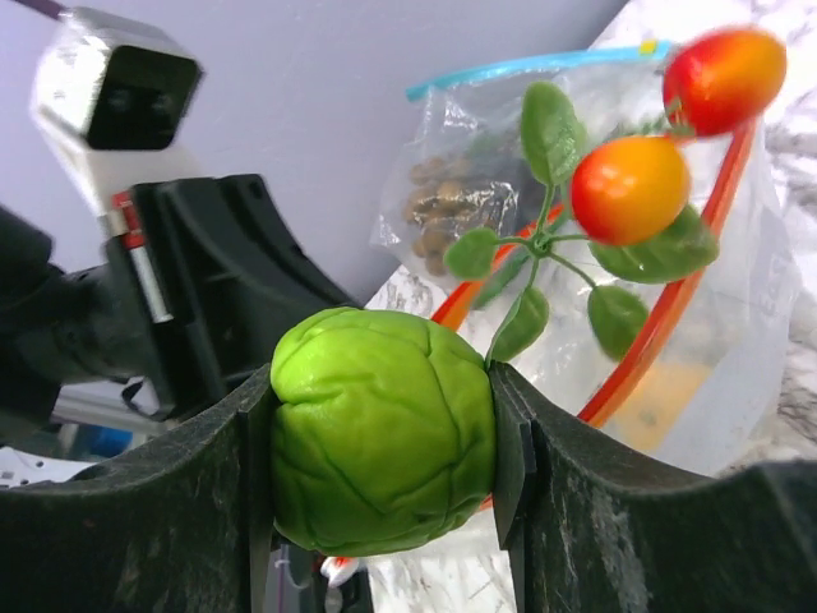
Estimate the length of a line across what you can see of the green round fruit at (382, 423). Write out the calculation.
Real size ≈ 5.9 cm
Endpoints: (382, 310), (382, 553)
Size in the image = 553 - 310 = 243 px
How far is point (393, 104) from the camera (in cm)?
55.6
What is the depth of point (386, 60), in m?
0.523
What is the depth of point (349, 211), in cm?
64.0
